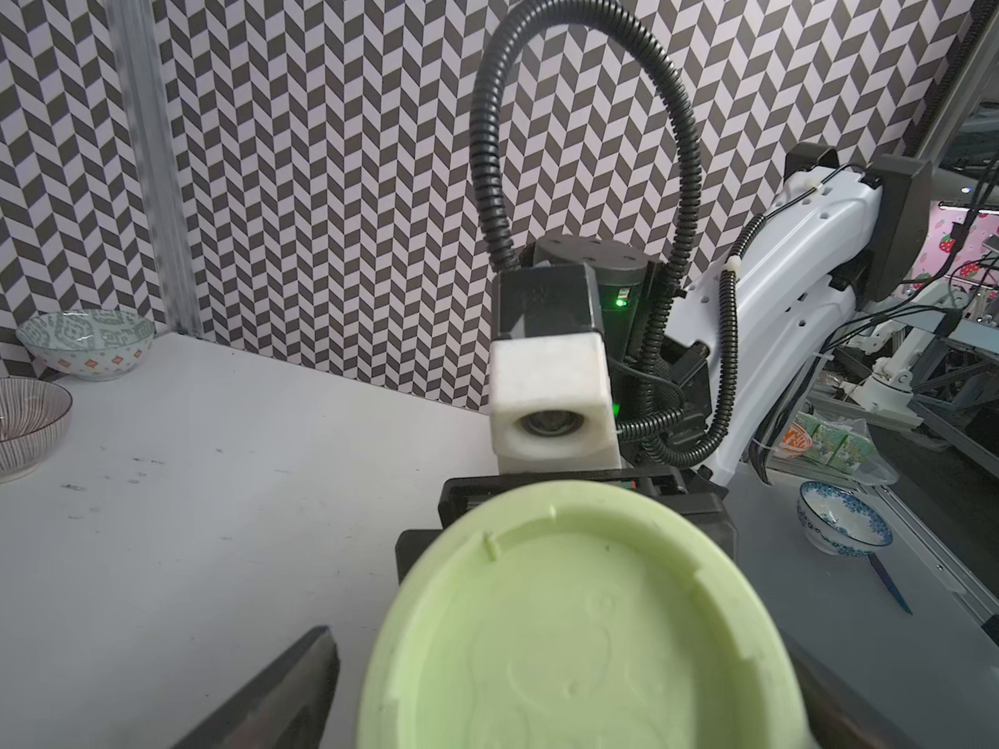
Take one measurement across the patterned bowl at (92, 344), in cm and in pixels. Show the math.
Real span: about 8.9 cm
Edge pixels: (86, 309), (86, 379)
Span in the image = 379 - 309 = 70 px
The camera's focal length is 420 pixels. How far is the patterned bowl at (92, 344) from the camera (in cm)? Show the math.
Depth = focal length * real span / span in the image = 420 * 8.9 / 70 = 53.4 cm
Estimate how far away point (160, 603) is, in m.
0.334
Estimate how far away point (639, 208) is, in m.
0.590
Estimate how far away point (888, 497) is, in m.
0.729
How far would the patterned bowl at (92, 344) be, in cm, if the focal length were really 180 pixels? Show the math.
Depth = focal length * real span / span in the image = 180 * 8.9 / 70 = 22.9 cm
